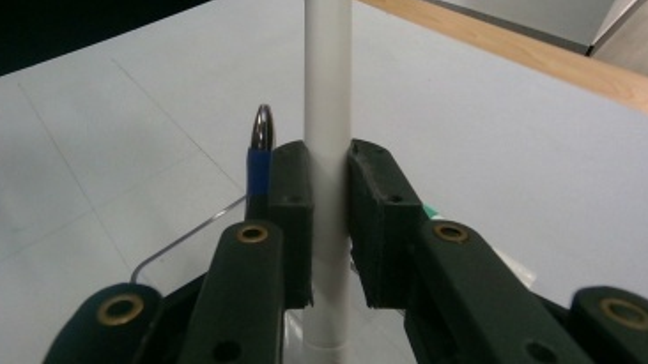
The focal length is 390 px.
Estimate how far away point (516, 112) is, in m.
0.330
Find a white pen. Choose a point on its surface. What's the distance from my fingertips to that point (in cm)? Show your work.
Where the fingertips would meet: at (323, 181), depth ≈ 11.2 cm
White pen: at (326, 91), depth ≈ 10.1 cm
Forward = object depth - fingertip depth = 10.1 - 11.2 = -1.1 cm
Right of the fingertips ≈ 0.0 cm
Down from the fingertips ≈ -2.5 cm
Total distance = √(forward² + right² + down²) = √((-1.1)² + 0.0² + (-2.5)²) = 2.7 cm
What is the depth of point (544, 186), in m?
0.270
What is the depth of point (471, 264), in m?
0.062
